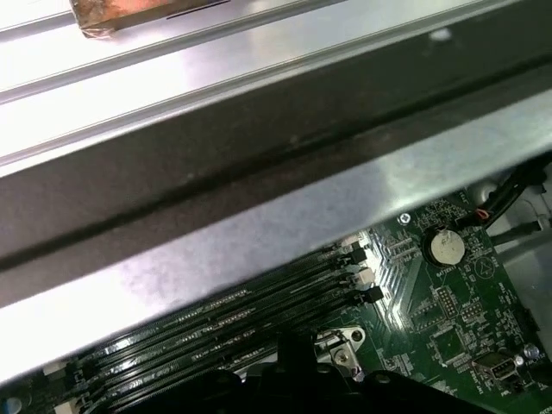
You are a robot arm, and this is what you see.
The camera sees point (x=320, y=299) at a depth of 182 millimeters.
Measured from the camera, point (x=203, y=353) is 172 millimeters away.
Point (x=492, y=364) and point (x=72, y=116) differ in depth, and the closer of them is point (x=492, y=364).
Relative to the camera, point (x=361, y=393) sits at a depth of 83 millimeters.
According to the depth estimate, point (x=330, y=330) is 177 millimeters from the camera.
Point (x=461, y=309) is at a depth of 190 millimeters.
